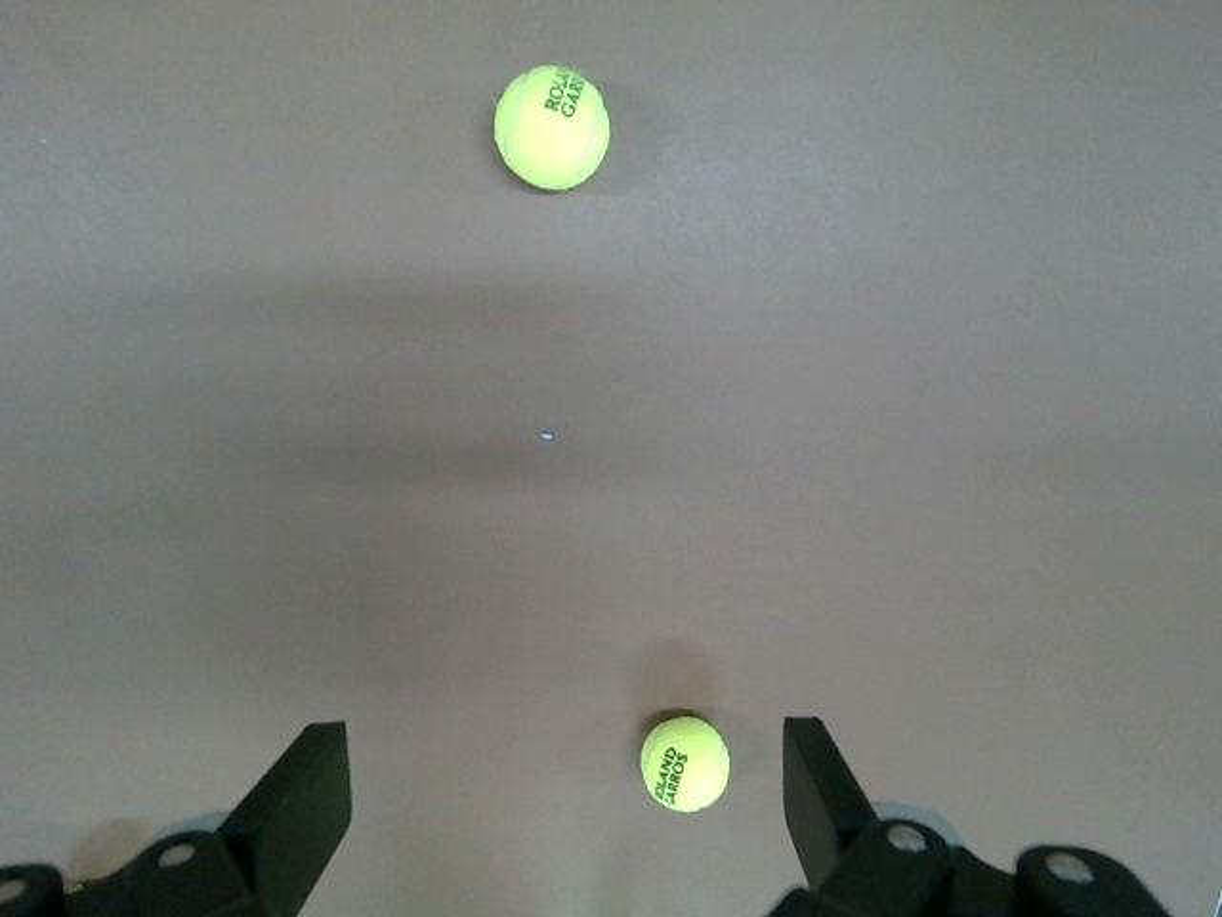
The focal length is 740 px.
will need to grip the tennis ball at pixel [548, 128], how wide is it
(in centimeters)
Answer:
6.6
